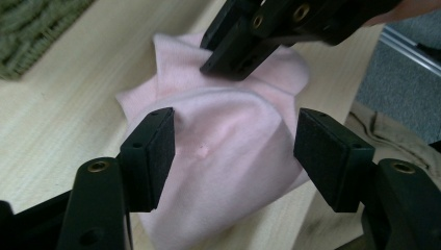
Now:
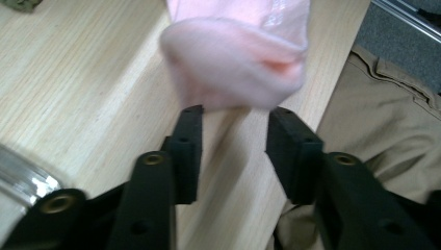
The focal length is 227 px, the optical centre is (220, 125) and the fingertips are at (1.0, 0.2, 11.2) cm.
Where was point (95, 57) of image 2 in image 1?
[78, 128]
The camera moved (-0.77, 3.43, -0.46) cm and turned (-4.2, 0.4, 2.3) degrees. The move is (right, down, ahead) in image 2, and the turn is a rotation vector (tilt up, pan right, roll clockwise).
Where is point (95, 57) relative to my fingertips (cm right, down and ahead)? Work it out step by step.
In image 1: (78, 128)
Lens distortion: small
With the camera's turn undone = (78, 128) rotated by (4.2, -0.4, -2.3) degrees = (76, 117)
Disparity in y = 117 - 57 = 60 px
Pixels from centre = 117 - 125 = -8 px
Depth = (focal length × move down - pixels from centre × move ahead) / disparity = (227 × 3.43 - (-8) × (-0.46)) / 60 = (778.61 - 3.68) / 60 = 774.93 / 60 = 12.9 cm
Right of the camera = (x - centre x) × depth / focal length = (95 - 220) × 12.9 / 227 = -7.1 cm
Down from the camera = (y - centre y) × depth / focal length = (57 - 125) × 12.9 / 227 = -3.9 cm
From the fingertips = (right, down, depth) - fingertips = (-7.1, -3.9, 12.9) - (1.0, 0.2, 11.2) = (-8.1, -4.1, 1.7) cm
Would closing now pinch that exact spot? no
